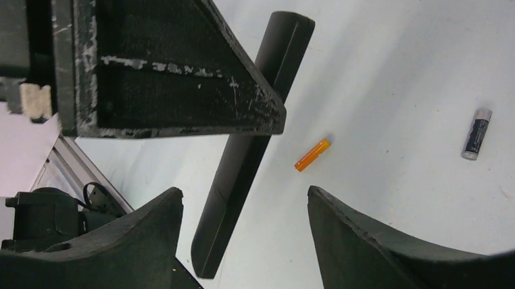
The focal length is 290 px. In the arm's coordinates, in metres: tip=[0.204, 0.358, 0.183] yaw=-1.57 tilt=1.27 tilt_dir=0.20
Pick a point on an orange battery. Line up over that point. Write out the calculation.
Orange battery: at (324, 145)
Going straight down, the gripper lands at: (244, 193)
Gap right in the picture ≈ -0.003 m
Gap up in the picture ≈ 0.078 m
Picture right, in the arm's axes = (cos(yaw), sin(yaw)) = (cos(-1.57), sin(-1.57)) = (0.001, -1.000)
Picture up, in the arm's axes = (-sin(yaw), cos(yaw)) = (1.000, 0.001)
Move = gap right × picture right + gap up × picture up = -0.003 × (0.001, -1.000) + 0.078 × (1.000, 0.001) = (0.078, 0.003) m
Target = tip + move = (0.204, 0.358) + (0.078, 0.003) = (0.282, 0.361) m
Length of the move = √(0.078² + 0.003²) = 0.078 m
Lined up to begin with (within 0.02 m)? 0.078 ≥ 0.02, so no
